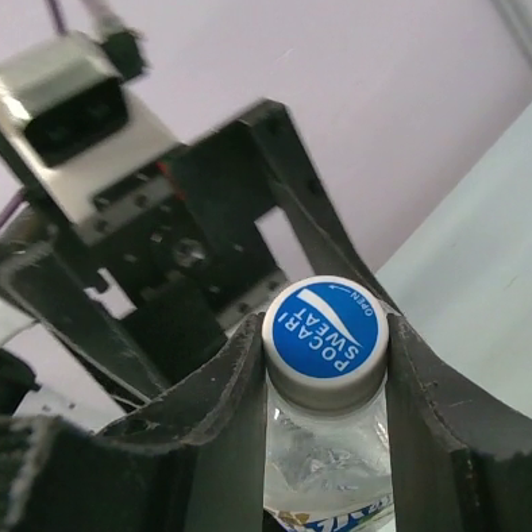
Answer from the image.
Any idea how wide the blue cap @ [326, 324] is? 1.1 in.
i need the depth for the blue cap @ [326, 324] 5.0 in.
